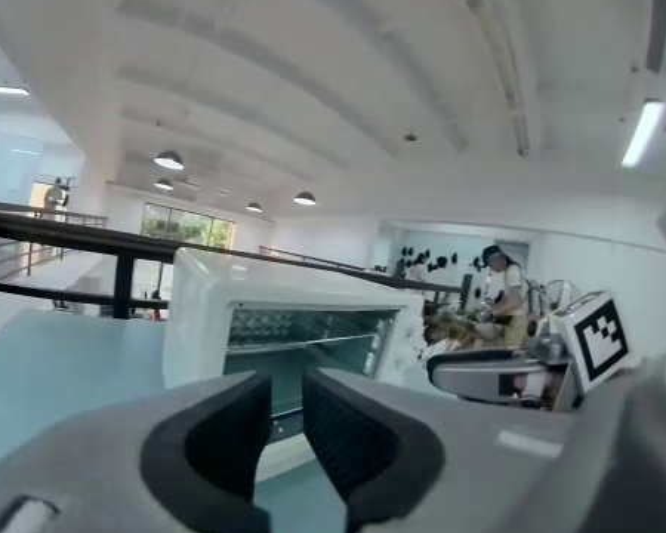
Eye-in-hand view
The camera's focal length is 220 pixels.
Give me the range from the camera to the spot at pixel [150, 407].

About 2.0 inches from the camera.

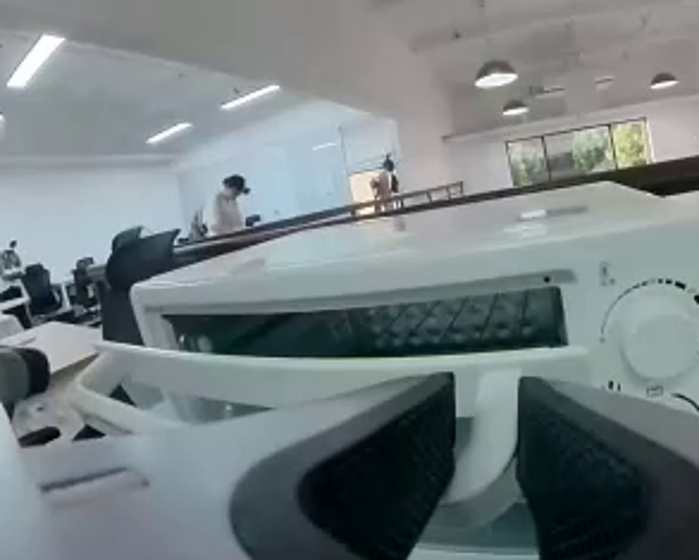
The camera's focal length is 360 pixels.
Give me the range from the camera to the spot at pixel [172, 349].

About 13.1 inches from the camera.

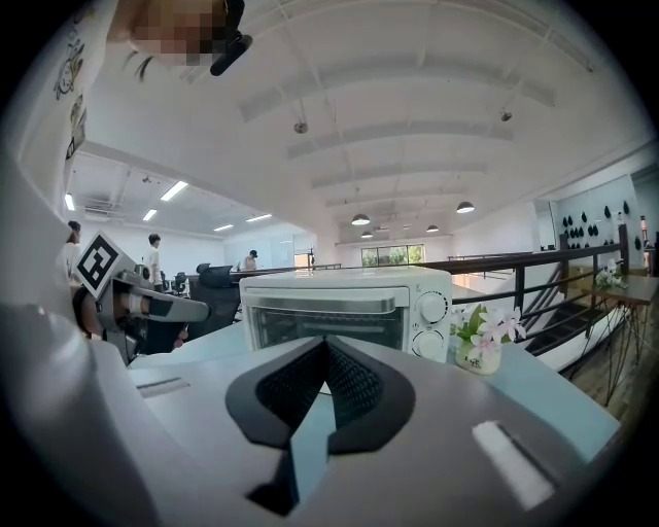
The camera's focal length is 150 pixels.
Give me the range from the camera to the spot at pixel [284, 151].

About 114.7 inches from the camera.

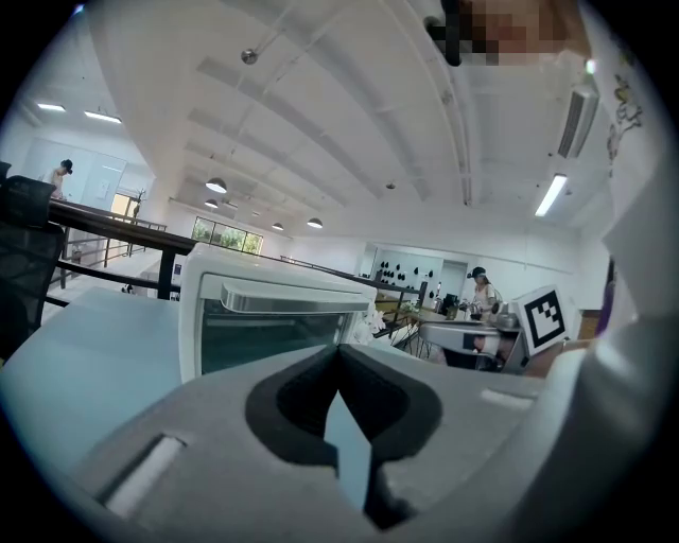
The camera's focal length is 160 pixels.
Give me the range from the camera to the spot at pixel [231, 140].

About 99.8 inches from the camera.

